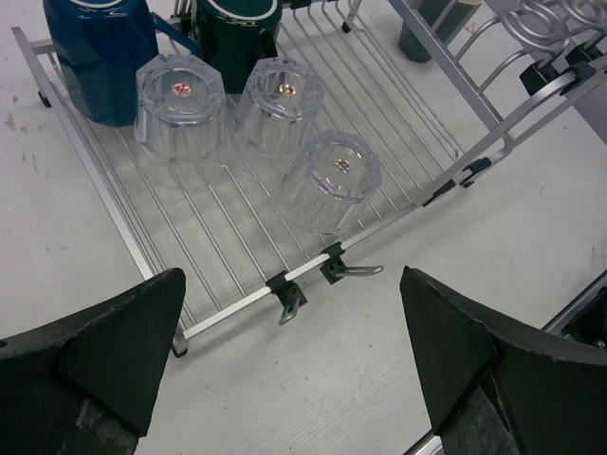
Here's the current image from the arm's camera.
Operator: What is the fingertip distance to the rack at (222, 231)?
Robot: 0.250 metres
